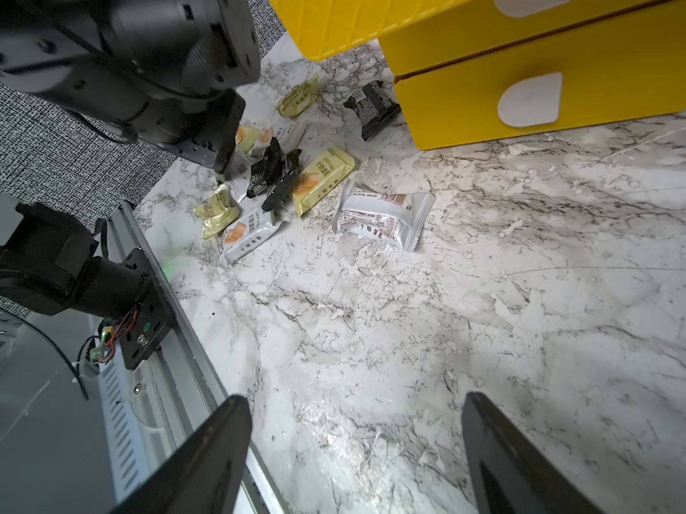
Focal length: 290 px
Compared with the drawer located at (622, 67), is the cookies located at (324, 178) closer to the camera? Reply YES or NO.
NO
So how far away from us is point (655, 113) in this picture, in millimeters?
185 millimeters
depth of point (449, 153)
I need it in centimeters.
26.8 centimeters
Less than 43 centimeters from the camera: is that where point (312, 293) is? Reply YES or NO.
YES
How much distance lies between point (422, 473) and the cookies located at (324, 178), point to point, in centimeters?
25.9 centimeters
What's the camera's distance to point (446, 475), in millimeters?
165 millimeters
